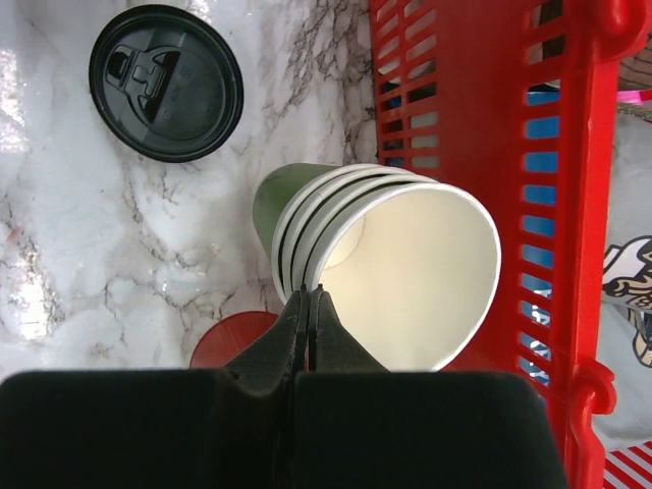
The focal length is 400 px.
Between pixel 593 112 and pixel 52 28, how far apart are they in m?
0.32

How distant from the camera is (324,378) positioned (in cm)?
3.4

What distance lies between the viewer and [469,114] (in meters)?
0.24

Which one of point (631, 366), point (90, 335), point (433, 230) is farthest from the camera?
point (90, 335)

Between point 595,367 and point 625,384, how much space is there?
121 millimetres

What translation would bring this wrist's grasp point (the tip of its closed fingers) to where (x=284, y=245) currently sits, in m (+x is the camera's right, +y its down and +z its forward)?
(-0.013, -0.020, 0.029)

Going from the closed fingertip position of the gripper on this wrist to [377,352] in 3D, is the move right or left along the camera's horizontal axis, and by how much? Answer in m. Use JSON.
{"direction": "right", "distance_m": 0.030}

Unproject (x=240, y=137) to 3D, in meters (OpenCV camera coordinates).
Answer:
(-0.072, -0.089, 0.326)

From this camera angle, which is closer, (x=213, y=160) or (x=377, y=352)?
(x=377, y=352)

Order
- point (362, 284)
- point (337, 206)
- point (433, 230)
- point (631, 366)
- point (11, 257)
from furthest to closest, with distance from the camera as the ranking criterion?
point (11, 257), point (631, 366), point (362, 284), point (433, 230), point (337, 206)

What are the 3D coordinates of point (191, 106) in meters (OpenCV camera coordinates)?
(-0.093, -0.095, 0.269)

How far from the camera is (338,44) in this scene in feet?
1.12

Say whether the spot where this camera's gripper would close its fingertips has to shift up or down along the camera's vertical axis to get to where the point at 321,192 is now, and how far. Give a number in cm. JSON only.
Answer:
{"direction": "up", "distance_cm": 4.3}

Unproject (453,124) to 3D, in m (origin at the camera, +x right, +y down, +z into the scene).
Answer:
(0.081, -0.079, 0.260)

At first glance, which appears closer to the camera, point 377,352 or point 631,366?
point 377,352

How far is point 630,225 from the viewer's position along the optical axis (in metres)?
0.20

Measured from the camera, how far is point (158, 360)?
335mm

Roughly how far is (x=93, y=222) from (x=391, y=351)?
0.24 metres

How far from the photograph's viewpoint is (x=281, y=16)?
319 mm

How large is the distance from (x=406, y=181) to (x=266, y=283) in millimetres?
220

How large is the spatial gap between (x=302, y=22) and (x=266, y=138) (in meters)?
0.10

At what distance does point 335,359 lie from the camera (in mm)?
85

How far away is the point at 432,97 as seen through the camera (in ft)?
0.91

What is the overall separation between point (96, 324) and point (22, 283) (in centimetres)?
5.8

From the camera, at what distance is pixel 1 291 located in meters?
0.28

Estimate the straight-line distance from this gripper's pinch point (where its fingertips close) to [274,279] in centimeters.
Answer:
4.6

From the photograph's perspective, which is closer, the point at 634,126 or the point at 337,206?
the point at 337,206
